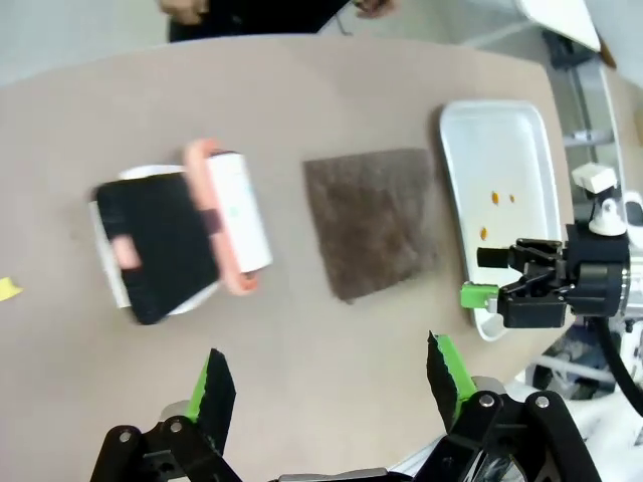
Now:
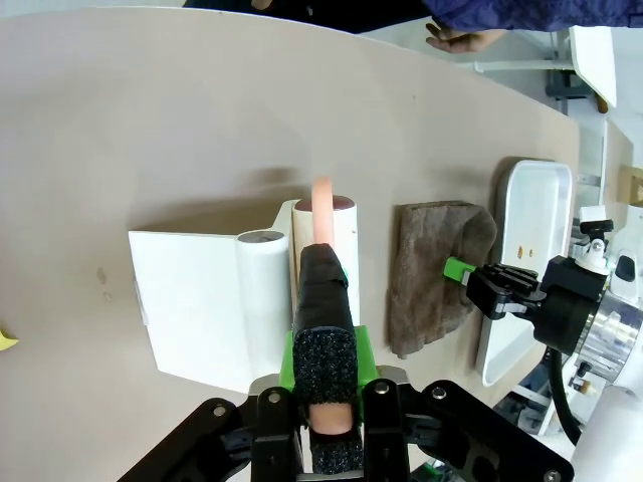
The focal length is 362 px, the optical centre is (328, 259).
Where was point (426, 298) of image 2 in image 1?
[364, 245]
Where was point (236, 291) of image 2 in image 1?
hidden
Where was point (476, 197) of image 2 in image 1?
[408, 145]
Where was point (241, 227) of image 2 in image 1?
hidden
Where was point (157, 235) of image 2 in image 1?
hidden
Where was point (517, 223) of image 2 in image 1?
[478, 168]
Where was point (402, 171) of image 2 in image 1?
[304, 132]
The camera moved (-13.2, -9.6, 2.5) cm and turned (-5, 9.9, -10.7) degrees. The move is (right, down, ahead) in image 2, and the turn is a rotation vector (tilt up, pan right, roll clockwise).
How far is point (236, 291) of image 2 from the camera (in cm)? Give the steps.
Match in image 1: hidden, so can't triangulate
Depth by eye ≈ 18.9 cm
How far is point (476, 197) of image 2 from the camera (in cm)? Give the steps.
Match in image 1: (408, 145)
Lens distortion: too large to triangulate
Depth by eye ≈ 43.1 cm
